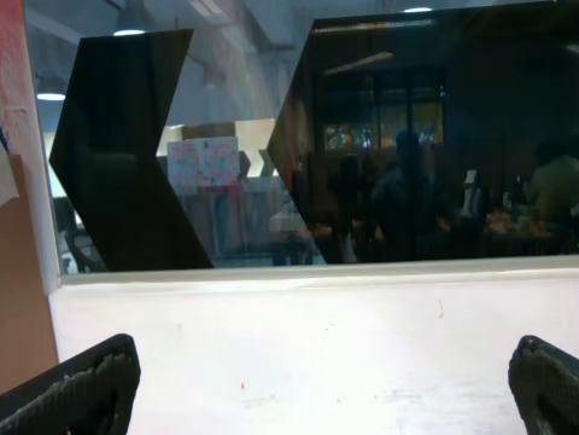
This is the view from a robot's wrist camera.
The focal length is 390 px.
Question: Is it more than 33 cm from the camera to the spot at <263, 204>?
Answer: Yes.

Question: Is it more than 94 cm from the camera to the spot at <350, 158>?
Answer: No.

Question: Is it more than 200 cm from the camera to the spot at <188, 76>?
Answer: No.

